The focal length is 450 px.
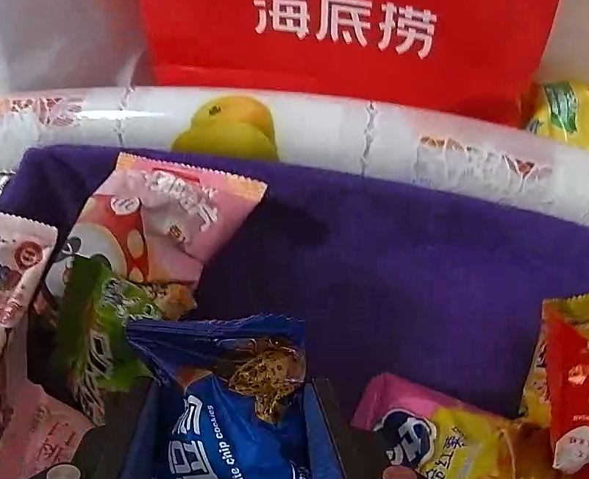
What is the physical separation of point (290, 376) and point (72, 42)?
0.244 metres

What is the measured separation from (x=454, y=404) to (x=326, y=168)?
12.5 centimetres

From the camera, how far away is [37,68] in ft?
0.773

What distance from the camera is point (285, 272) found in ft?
0.695

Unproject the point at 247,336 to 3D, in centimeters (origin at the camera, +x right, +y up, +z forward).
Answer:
(-1.3, -2.7, 12.5)

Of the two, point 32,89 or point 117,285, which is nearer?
point 117,285

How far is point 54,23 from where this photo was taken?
0.737 feet

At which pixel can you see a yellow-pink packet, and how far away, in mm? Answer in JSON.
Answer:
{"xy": [449, 444], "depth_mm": 108}

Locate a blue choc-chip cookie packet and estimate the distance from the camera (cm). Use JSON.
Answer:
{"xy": [229, 436], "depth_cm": 10.0}

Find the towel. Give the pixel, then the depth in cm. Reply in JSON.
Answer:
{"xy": [405, 274], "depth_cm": 21.3}

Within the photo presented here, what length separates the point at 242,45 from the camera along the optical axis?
9.37 inches

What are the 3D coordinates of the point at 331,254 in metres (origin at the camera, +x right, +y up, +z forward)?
(0.018, -0.007, 0.218)

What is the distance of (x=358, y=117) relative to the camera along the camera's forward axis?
206mm

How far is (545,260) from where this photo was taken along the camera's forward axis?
0.667 ft

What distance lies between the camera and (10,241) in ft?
0.563

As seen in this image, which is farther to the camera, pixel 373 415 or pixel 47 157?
pixel 47 157

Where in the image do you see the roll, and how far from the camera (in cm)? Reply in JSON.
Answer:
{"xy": [368, 134], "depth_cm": 20.5}

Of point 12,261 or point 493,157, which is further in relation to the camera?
point 493,157

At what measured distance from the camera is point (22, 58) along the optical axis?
0.226 metres

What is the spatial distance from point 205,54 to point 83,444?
0.739 ft

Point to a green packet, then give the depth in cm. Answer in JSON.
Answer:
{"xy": [99, 333], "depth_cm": 13.3}

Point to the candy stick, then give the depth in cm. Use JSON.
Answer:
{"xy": [4, 311], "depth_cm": 15.6}

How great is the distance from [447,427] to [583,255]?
14.3 centimetres
